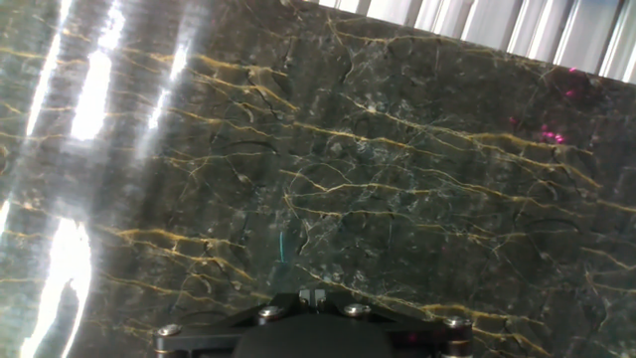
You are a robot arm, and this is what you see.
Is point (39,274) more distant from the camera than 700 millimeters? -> no
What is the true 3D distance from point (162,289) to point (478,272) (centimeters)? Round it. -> The 3D distance between point (162,289) and point (478,272) comes to 25 centimeters.
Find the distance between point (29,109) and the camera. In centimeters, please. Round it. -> Seen from the camera, point (29,109) lies at a depth of 34 centimeters.
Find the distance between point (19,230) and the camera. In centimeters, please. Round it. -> Along the camera's viewing axis, point (19,230) is 35 centimeters out.
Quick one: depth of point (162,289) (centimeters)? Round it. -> Measured from the camera, point (162,289) is 35 centimeters away.
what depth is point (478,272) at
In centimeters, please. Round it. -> In camera coordinates, point (478,272) has a depth of 35 centimeters.
